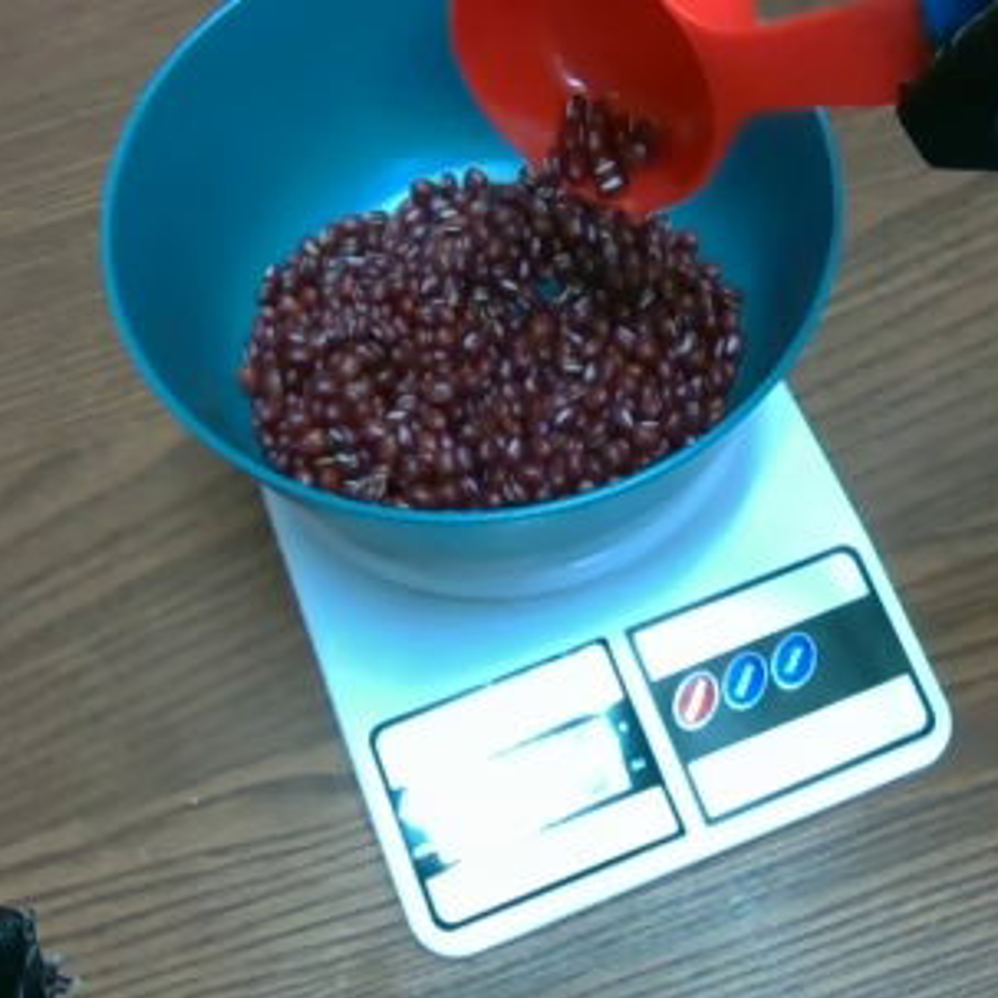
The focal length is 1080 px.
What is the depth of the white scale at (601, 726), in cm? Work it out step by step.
True size ≈ 15.2 cm
Opposite edges: (345, 733), (874, 549)
Size in the image = √((874 - 345)² + (733 - 549)²) = 560 px
Distance from the camera = focal length × true size / size in the image = 1080 × 15.2 / 560 = 29.3 cm
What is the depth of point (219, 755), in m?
0.302
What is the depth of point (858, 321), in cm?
34.8
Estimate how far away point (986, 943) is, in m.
0.279
